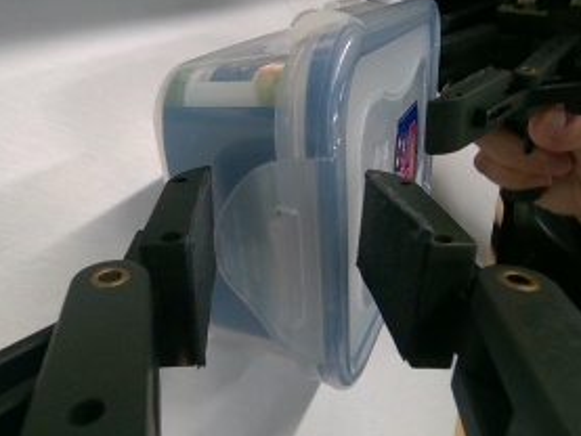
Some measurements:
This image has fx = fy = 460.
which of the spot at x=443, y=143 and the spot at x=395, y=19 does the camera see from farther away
The spot at x=443, y=143.
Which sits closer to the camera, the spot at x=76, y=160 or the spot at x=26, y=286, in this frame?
The spot at x=26, y=286, it seems.
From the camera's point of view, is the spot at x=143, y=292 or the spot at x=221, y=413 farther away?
My answer is the spot at x=221, y=413.
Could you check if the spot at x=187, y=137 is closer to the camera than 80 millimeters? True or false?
False.
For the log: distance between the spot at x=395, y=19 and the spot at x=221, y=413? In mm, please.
~132 millimeters
